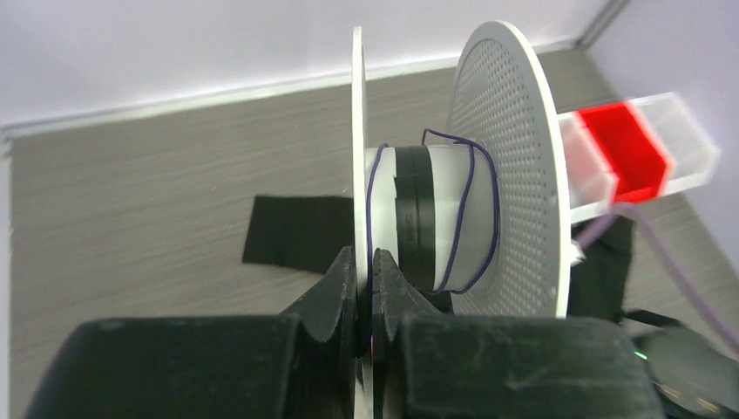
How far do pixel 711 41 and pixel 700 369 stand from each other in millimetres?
678

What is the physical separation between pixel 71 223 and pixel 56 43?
24.4 cm

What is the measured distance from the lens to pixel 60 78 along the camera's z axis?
547 mm

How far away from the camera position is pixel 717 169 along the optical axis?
27.00 inches

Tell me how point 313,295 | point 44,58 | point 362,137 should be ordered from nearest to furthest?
1. point 313,295
2. point 362,137
3. point 44,58

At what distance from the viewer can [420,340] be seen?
0.107 ft

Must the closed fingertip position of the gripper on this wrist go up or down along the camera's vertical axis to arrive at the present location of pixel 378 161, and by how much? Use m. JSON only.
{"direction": "up", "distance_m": 0.042}

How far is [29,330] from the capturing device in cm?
47.2

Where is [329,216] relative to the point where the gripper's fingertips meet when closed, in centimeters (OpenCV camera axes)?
(-5.9, -1.1, 44.2)

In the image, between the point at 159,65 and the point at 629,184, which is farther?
the point at 629,184

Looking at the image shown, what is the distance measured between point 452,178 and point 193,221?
0.48 metres

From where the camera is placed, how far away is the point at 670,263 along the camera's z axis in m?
0.66

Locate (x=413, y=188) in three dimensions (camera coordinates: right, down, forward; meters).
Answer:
(0.021, -0.011, 0.181)

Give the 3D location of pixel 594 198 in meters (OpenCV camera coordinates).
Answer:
(0.381, -0.022, 0.633)

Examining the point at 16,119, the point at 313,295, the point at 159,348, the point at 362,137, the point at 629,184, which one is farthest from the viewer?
the point at 629,184

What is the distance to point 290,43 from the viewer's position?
62.5 centimetres

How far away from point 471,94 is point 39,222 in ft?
2.03

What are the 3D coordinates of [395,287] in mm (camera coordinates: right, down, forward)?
(7, 20, 100)

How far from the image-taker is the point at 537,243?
13.3 centimetres

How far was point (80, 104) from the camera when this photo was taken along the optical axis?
595 millimetres

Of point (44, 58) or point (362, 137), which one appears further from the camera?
point (44, 58)

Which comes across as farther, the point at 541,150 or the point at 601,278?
the point at 601,278

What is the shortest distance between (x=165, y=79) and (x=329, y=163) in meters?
0.30

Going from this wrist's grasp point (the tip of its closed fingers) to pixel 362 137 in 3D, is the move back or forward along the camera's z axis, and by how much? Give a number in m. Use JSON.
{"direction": "back", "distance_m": 0.026}

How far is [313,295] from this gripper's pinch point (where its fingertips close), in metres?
0.06

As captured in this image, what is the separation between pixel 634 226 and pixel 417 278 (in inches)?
26.43

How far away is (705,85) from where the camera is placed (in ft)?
2.22
